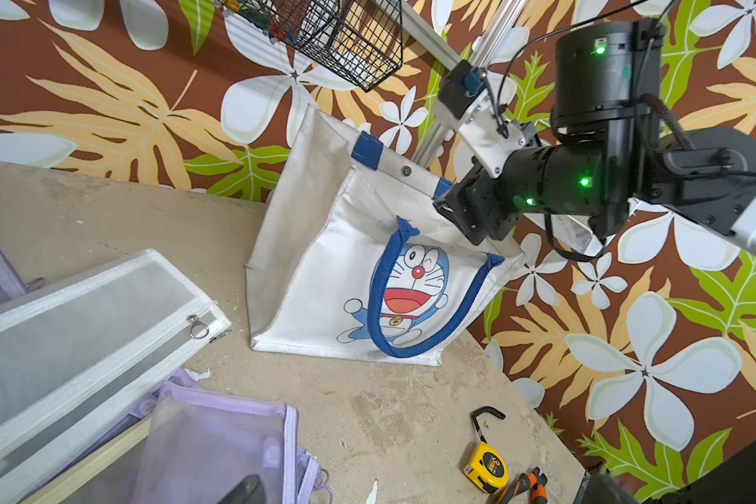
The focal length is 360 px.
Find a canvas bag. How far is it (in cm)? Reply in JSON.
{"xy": [357, 243], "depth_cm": 39.5}
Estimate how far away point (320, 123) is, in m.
0.404
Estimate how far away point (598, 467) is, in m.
0.705
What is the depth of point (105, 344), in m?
0.297
